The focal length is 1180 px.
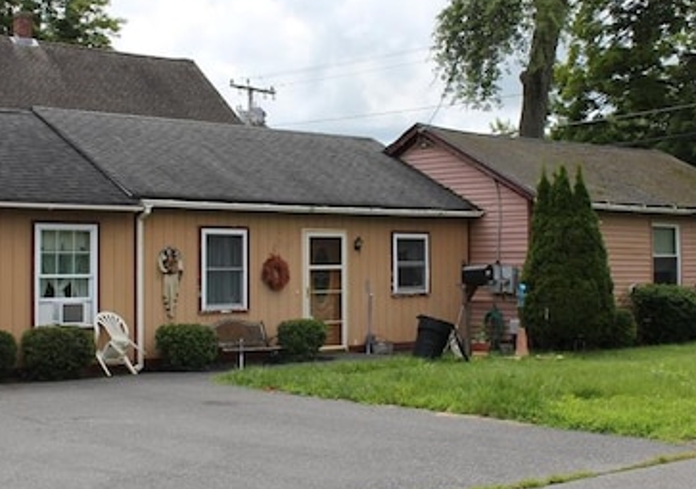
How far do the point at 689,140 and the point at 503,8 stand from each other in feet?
30.6

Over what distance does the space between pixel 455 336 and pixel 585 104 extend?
24.2m

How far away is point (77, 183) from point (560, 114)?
89.7 ft

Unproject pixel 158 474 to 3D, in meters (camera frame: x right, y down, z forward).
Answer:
(-1.52, 1.84, 9.46)

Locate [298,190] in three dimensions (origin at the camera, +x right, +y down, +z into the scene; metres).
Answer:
(-0.90, -0.97, 21.24)

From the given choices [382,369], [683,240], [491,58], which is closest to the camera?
[382,369]

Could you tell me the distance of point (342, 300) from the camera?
71.3 ft

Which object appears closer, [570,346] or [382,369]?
[382,369]

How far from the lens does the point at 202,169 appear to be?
2084 cm

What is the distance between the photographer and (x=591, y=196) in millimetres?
23683

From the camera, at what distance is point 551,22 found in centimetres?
3137

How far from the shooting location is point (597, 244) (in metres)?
21.3

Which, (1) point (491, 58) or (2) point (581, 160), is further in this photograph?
(1) point (491, 58)

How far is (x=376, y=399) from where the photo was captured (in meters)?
14.4

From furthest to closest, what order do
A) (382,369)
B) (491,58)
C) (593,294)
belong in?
(491,58) → (593,294) → (382,369)

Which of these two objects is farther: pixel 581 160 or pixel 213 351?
pixel 581 160

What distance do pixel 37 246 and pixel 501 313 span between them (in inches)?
369

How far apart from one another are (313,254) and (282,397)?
22.0ft

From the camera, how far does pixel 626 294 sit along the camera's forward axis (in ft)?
78.7

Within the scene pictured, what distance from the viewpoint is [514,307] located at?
2279 centimetres

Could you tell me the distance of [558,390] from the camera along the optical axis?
46.6 feet

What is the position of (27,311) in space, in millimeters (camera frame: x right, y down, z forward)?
(-4804, 1009, 17562)

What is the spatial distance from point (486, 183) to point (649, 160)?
7.16m
